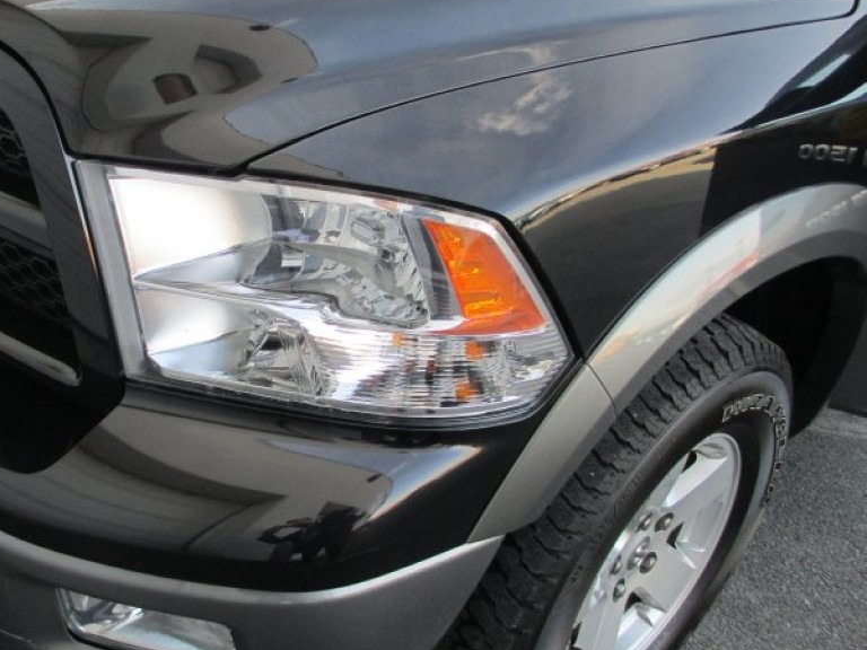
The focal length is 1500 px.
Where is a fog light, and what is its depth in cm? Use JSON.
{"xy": [149, 633], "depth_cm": 152.1}
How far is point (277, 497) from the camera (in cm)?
140.4
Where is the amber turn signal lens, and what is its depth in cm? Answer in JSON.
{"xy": [483, 282], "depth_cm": 144.0}
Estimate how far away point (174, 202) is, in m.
1.43
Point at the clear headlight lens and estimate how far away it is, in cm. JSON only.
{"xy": [322, 296], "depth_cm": 143.8}
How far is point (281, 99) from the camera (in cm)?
141.5
